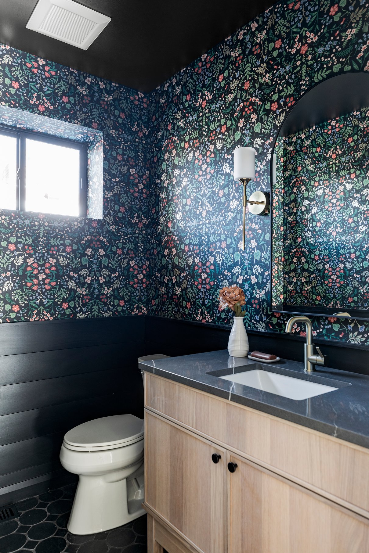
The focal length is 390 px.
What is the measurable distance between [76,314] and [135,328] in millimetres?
468

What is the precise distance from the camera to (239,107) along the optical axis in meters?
2.13

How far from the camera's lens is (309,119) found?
178cm

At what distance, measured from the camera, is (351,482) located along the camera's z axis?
98 centimetres

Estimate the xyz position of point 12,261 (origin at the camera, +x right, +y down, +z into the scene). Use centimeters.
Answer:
(-103, -9, 233)

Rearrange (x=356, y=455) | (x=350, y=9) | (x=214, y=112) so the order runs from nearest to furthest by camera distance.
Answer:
(x=356, y=455) → (x=350, y=9) → (x=214, y=112)

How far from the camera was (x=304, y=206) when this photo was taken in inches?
71.5

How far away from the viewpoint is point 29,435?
92.4 inches

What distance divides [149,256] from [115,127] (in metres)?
0.96

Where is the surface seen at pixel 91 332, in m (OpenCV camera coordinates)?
(-0.63, 0.38, 2.61)

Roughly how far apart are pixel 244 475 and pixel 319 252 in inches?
39.1

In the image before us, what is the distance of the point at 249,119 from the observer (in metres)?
2.07

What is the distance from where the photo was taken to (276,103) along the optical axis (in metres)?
1.92

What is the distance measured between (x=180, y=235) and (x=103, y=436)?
4.27 ft

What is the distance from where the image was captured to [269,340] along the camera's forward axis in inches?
75.6

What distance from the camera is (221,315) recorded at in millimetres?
2236

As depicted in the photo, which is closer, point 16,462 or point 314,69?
point 314,69

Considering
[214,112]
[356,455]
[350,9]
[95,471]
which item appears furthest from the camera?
[214,112]

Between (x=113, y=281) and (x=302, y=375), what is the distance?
5.21 feet

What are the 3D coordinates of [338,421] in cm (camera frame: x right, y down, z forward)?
(42, 39, 105)

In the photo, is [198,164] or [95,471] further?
[198,164]

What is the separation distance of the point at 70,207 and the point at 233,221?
130cm

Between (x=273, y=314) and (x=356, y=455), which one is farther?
(x=273, y=314)
